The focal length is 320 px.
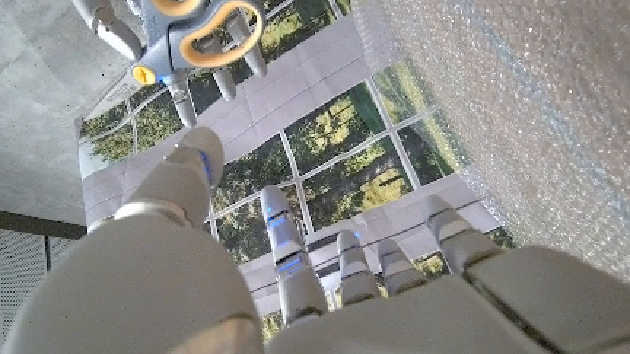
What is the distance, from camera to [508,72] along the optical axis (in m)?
0.318

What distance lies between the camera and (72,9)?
85.4cm

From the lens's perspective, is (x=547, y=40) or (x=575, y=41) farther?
(x=547, y=40)

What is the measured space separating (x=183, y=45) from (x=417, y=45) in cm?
41.0

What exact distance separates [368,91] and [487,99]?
0.296 m

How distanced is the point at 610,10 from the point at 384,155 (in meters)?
0.421

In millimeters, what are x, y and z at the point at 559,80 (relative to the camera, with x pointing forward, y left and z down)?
(255, -175, -62)

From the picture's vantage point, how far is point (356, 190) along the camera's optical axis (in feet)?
1.978

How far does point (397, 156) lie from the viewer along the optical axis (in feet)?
1.968

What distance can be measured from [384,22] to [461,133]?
249 millimetres

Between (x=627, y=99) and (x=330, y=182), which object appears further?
(x=330, y=182)

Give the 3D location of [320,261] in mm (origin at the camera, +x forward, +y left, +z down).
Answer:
(567, -7, 140)

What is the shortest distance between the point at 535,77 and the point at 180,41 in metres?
0.276

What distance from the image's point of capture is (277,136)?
0.705 metres

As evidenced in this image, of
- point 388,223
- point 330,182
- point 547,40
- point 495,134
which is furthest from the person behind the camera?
point 330,182

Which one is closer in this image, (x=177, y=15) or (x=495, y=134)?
(x=177, y=15)

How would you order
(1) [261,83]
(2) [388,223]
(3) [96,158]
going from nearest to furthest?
1. (2) [388,223]
2. (1) [261,83]
3. (3) [96,158]

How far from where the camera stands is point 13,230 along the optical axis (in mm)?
1270

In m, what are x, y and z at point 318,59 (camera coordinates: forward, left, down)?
(0.717, -0.004, -0.224)

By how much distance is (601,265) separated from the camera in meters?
0.307

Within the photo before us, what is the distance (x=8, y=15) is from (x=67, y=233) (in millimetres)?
1009

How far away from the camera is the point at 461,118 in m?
0.502

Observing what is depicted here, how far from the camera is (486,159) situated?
0.473 meters
